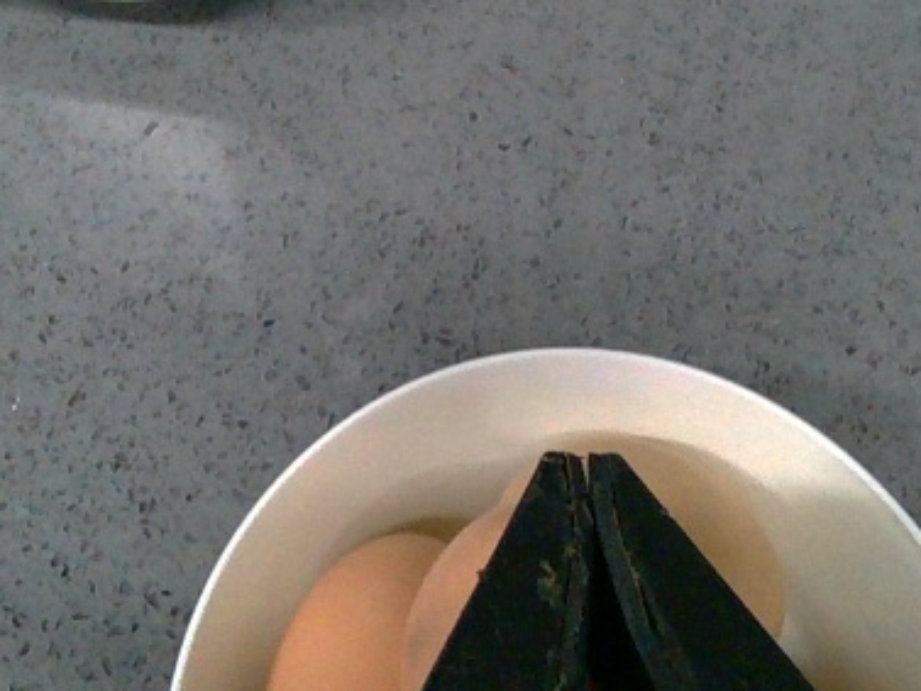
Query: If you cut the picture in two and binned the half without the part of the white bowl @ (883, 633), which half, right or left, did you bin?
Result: left
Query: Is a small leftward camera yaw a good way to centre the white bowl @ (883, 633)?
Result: no
